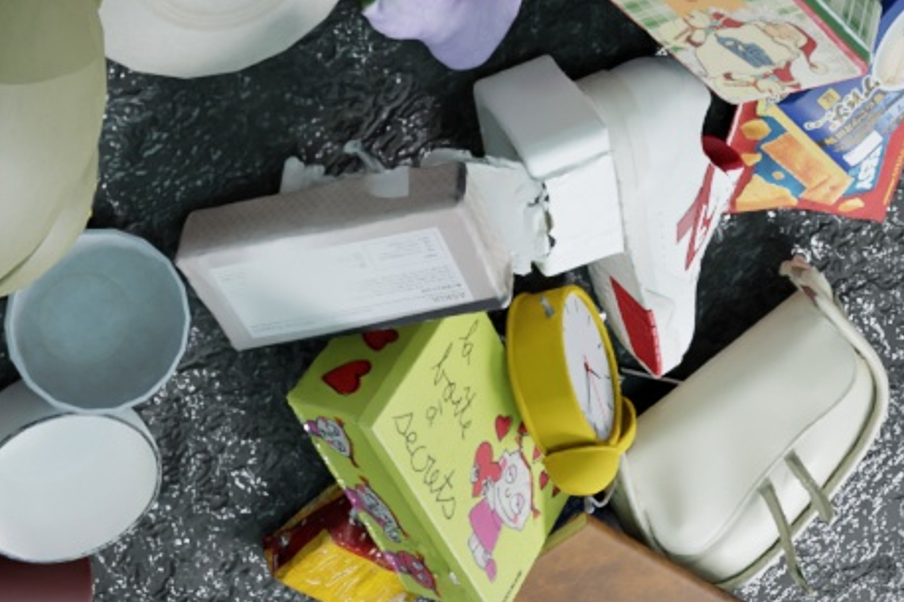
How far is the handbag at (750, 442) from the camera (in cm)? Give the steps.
Opposite edges: (822, 273), (683, 565)
Real size parallel to the image plane ~ 23.0 cm
Size in pixels = sqrt((822 - 683)**2 + (565 - 273)**2) = 323 px
Focal length ~ 1810 px
Depth = focal length * real size / size in pixels = 1810 * 23.0 / 323 = 128.9 cm
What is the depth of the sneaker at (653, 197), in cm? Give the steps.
Opposite edges: (653, 56), (666, 376)
Real size parallel to the image plane ~ 20.9 cm
Size in pixels = sqrt((666 - 653)**2 + (376 - 56)**2) = 320 px
Depth = focal length * real size / size in pixels = 1810 * 20.9 / 320 = 118.2 cm
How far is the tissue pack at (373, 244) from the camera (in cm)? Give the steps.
Opposite edges: (175, 262), (521, 204)
Real size parallel to the image plane ~ 20.7 cm
Size in pixels = sqrt((521 - 175)**2 + (262 - 204)**2) = 351 px
Depth = focal length * real size / size in pixels = 1810 * 20.7 / 351 = 106.7 cm
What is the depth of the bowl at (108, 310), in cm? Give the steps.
Opposite edges: (4, 320), (191, 320)
Real size parallel to the image plane ~ 10.9 cm
Size in pixels = 191 - 4 = 187 px
Depth = focal length * real size / size in pixels = 1810 * 10.9 / 187 = 105.5 cm
